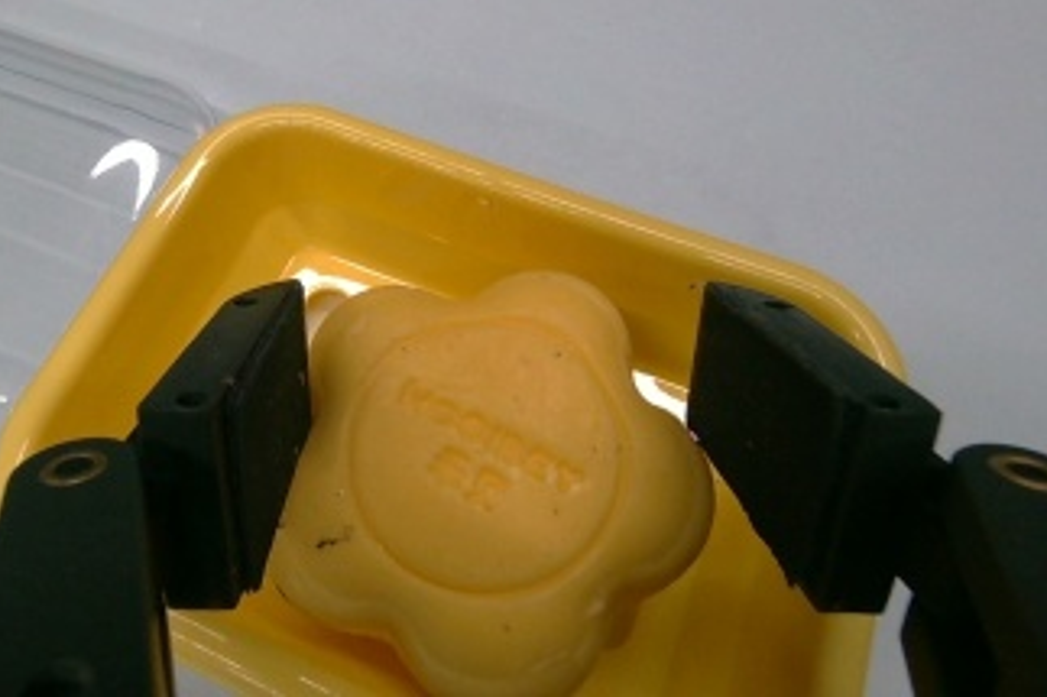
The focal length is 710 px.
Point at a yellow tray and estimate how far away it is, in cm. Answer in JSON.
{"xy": [309, 196], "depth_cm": 14.3}
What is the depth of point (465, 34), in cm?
18.7
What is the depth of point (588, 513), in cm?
9.1
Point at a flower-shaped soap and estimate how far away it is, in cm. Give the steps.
Pixel: (500, 510)
Opposite edges: (310, 446), (707, 524)
Size in pixels = √((707 − 310)² + (524 − 446)²) = 405 px
Physical size ≈ 5.5 cm
Depth = focal length × physical size / size in pixels = 710 × 5.5 / 405 = 9.6 cm
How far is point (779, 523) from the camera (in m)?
0.078
